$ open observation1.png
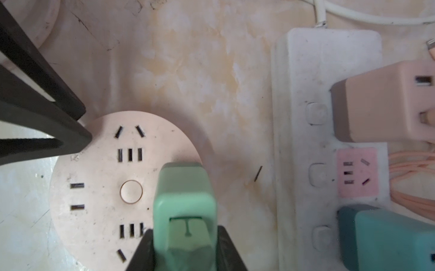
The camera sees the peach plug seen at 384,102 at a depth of 12.8 cm.
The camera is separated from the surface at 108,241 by 12.0 cm.
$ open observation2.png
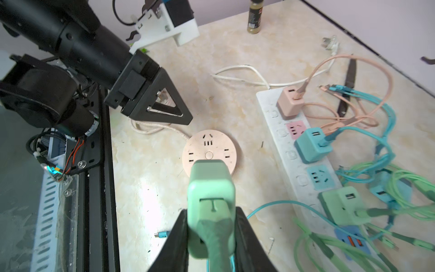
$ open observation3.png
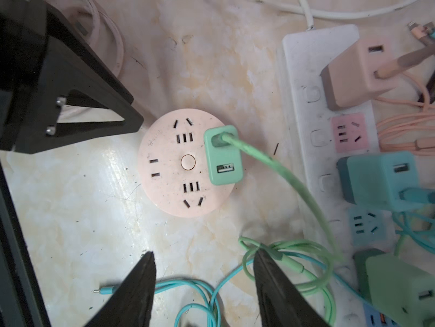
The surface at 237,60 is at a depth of 21.1 cm.
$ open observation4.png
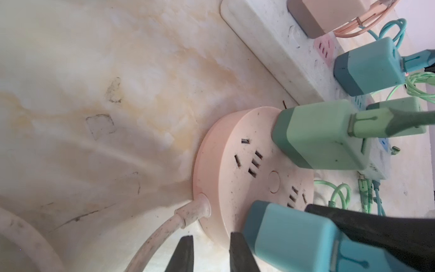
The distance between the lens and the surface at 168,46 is 13.7 cm.
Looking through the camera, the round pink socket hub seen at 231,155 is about 12.8 cm away.
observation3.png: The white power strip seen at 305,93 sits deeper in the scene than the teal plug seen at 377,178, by 3.6 cm.
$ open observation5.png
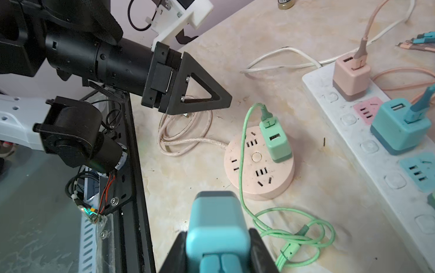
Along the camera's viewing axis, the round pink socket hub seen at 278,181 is 26.0 cm out.
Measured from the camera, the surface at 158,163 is 38.8 cm away.
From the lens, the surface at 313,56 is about 37.9 cm away.
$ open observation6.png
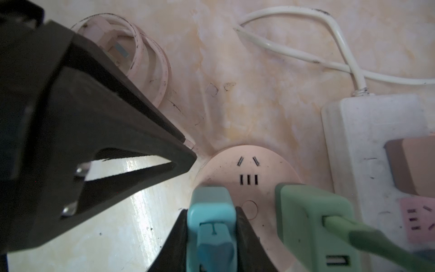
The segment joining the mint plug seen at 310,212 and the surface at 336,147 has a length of 9.8 cm.
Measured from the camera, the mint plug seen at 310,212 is 8.1 cm away.
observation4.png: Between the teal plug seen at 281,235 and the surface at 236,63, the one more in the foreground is the teal plug seen at 281,235.
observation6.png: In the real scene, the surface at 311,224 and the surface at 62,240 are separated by 19.9 cm, point to point.
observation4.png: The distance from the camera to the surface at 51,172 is 9.6 cm.
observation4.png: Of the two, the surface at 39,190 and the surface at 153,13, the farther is the surface at 153,13.
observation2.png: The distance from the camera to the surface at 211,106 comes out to 36.5 cm.
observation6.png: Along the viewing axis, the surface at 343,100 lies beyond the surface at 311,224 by 5.7 cm.
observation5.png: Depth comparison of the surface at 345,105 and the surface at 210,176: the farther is the surface at 210,176.
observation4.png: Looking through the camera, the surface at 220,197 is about 12.1 cm away.
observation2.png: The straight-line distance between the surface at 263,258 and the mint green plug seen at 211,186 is 3.5 cm.
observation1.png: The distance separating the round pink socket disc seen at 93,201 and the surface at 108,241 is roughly 2.5 cm.
